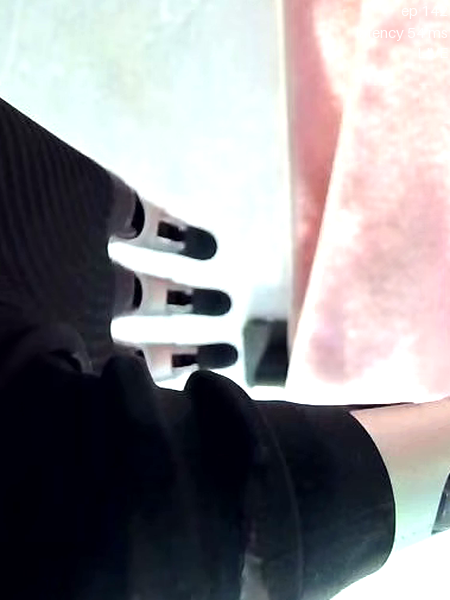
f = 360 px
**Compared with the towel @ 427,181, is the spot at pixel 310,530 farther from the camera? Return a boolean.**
false

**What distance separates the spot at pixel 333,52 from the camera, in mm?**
242 mm

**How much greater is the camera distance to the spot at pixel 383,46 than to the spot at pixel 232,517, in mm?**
181 mm

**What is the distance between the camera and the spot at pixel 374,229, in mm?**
247 mm

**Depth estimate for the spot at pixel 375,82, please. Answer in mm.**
239 mm

